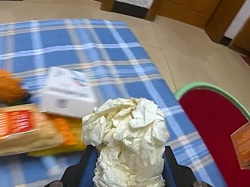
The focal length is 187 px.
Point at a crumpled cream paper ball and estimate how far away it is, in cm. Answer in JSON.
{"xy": [129, 144], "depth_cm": 9.6}
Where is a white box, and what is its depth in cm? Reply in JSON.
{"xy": [68, 93], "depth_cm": 15.6}
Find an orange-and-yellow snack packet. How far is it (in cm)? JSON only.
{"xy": [12, 133], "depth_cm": 12.4}
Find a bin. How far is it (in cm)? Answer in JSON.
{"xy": [212, 114], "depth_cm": 36.9}
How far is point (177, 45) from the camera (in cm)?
162.0
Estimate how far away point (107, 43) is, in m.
0.324
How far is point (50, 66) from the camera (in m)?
0.247
